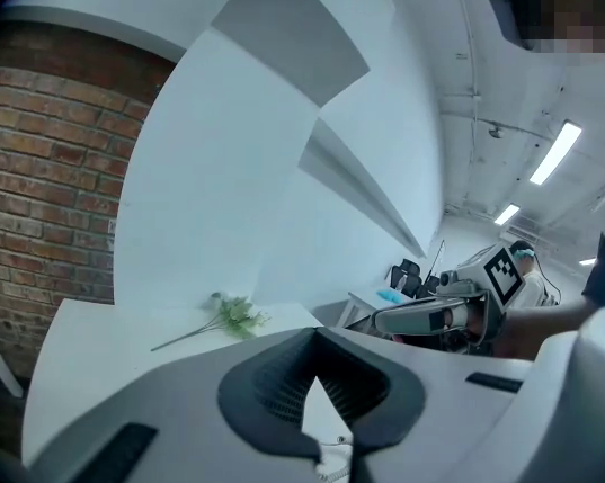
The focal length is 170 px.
Measure the straight-line distance from the surface at 184,310 to the surface at 194,159.
Answer:
15.1 in.
Measure the straight-line distance from the surface at 273,151 to the surface at 167,268.
Answer:
15.7 in.
Measure the straight-line distance from the surface at 210,313 to the surface at 457,197.
Answer:
135.9 in.
From where this photo was taken, how far away is the surface at 273,151?
Answer:
16.8 in.
Of the surface at 167,268 and the surface at 210,313, which one is farther from the camera?
Answer:
The surface at 210,313.
